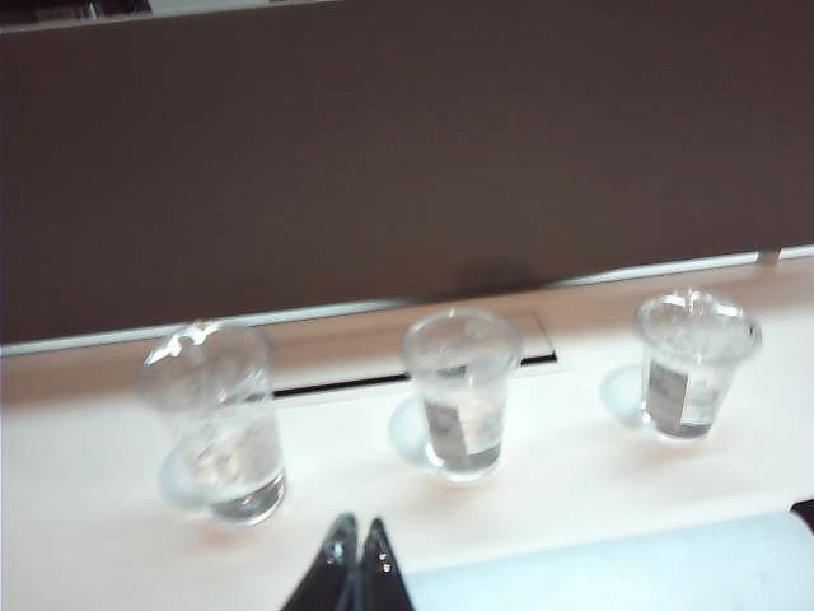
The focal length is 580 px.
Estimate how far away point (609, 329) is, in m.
0.661
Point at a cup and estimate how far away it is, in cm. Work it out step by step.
Pixel: (462, 353)
Edges: (461, 307), (461, 480)
Size in the image = 480 - 307 = 173 px
True size ≈ 14.9 cm
Distance from the camera = focal length · true size / size in the image = 580 · 14.9 / 173 = 50.0 cm
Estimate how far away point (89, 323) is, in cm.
68.3
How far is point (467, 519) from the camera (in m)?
0.465
